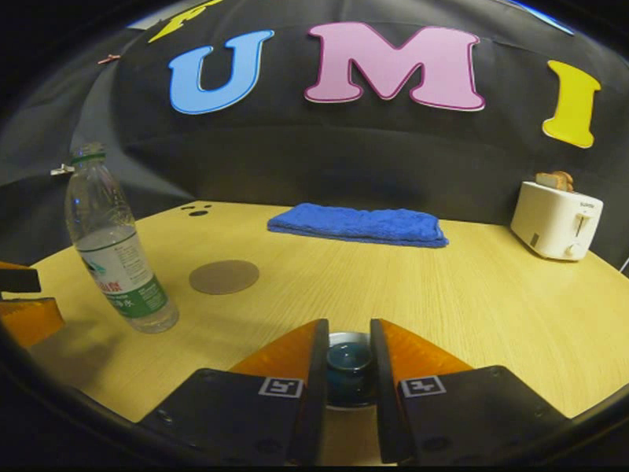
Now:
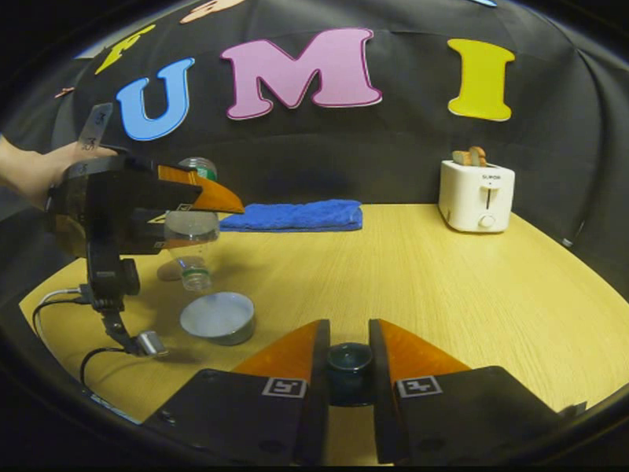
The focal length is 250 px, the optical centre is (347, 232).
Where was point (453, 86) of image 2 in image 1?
[549, 106]
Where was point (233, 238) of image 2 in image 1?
[291, 242]
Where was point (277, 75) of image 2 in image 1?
[373, 62]
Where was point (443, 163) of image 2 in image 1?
[526, 184]
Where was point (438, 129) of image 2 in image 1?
[527, 147]
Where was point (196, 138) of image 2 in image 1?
[256, 118]
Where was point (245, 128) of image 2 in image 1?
[322, 114]
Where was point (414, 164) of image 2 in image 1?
[494, 181]
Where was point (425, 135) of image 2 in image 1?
[513, 152]
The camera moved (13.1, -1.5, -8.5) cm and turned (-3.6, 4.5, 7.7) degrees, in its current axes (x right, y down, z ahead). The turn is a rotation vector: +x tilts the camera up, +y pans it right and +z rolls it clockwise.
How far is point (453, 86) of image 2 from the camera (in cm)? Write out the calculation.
In image 1: (549, 106)
Lens distortion: too large to triangulate
Estimated depth ≈ 47.2 cm
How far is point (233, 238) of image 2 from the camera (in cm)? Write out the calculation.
In image 1: (291, 242)
Lens distortion: too large to triangulate
Estimated depth ≈ 55.5 cm
